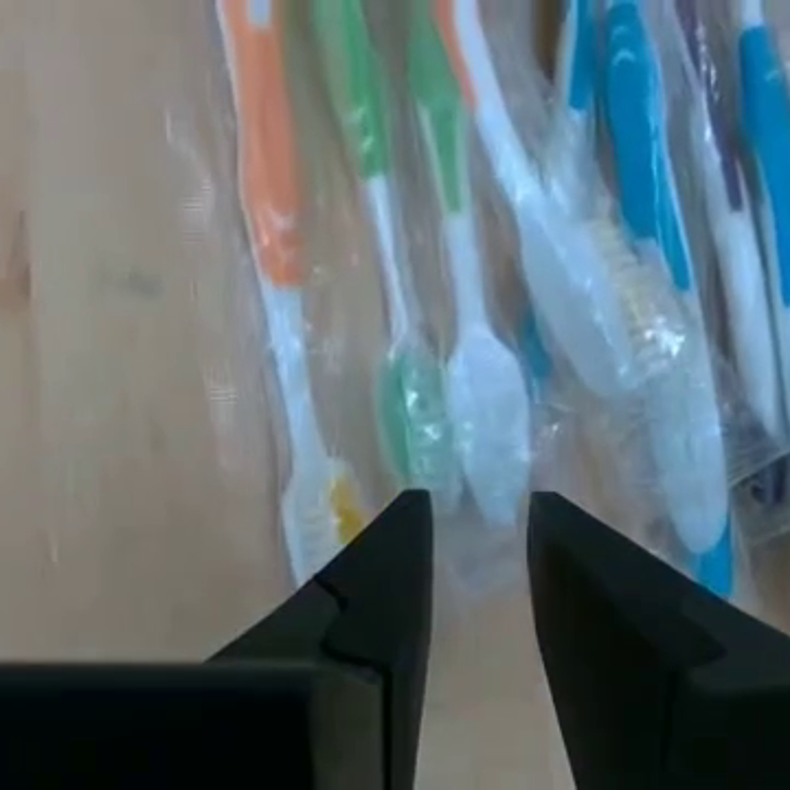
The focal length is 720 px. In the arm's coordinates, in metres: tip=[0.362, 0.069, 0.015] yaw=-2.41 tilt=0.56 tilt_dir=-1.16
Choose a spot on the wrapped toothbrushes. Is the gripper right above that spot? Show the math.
Wrapped toothbrushes: at (481, 527)
Spot straight below the gripper: (441, 518)
Offset right in the image ≈ 0.008 m
Offset up in the image ≈ -0.002 m
Image right, in the arm's axes = (cos(yaw), sin(yaw)) = (cos(-2.41), sin(-2.41)) = (-0.744, -0.668)
Image up, in the arm's axes = (-sin(yaw), cos(yaw)) = (0.668, -0.744)
Move = offset right * image right + offset up * image up = 0.008 * (-0.744, -0.668) + (-0.002) * (0.668, -0.744) = (-0.007, -0.004) m
Target = tip + move = (0.362, 0.069) + (-0.007, -0.004) = (0.355, 0.065) m
Distance to move = sqrt((-0.007)^2 + (-0.004)^2) = 0.008 m
Lined up (within 0.02 m)? 0.008 < 0.02, so yes
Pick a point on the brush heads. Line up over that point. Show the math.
Brush heads: at (468, 418)
Spot straight below the gripper: (441, 518)
Offset right in the image ≈ 0.005 m
Offset up in the image ≈ 0.019 m
Image right, in the arm's axes = (cos(yaw), sin(yaw)) = (cos(-2.41), sin(-2.41)) = (-0.744, -0.668)
Image up, in the arm's axes = (-sin(yaw), cos(yaw)) = (0.668, -0.744)
Move = offset right * image right + offset up * image up = 0.005 * (-0.744, -0.668) + 0.019 * (0.668, -0.744) = (0.009, -0.017) m
Target = tip + move = (0.362, 0.069) + (0.009, -0.017) = (0.371, 0.052) m
Distance to move = sqrt(0.009^2 + (-0.017)^2) = 0.019 m
Lined up before the move (within 0.02 m)? 0.019 < 0.02, so yes
